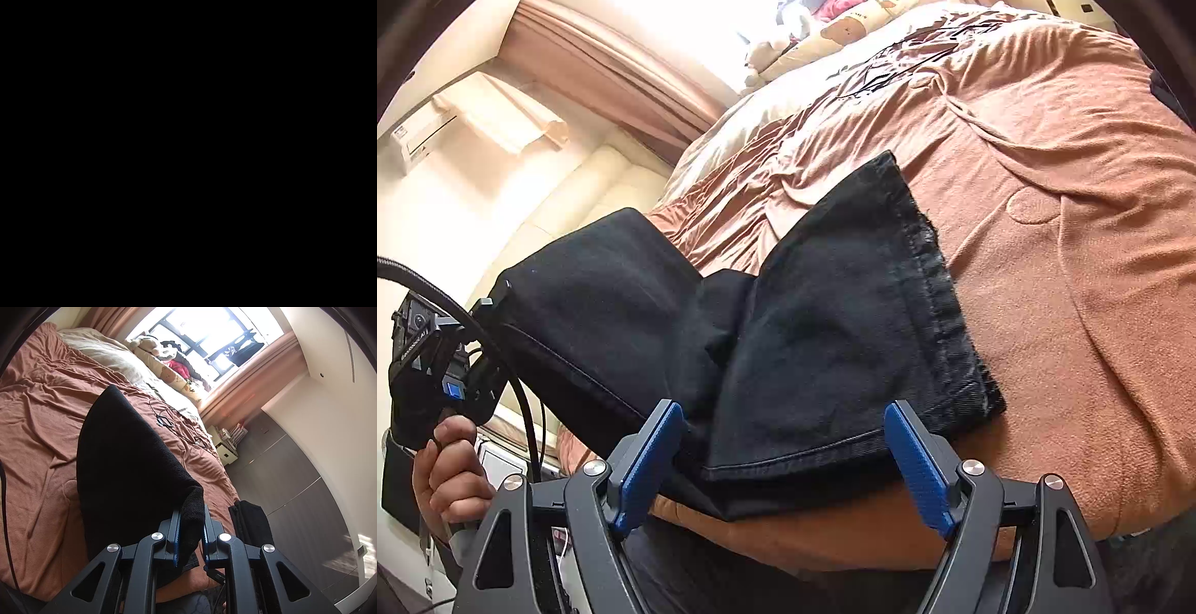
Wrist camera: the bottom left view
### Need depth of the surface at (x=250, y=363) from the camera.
122.3 cm

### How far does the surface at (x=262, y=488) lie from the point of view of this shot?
149.6 cm

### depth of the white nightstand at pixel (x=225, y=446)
171.4 cm

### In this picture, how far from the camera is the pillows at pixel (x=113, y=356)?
64.0 cm

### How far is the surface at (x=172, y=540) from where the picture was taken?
7.4 cm

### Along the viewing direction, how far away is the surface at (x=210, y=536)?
7.9 cm

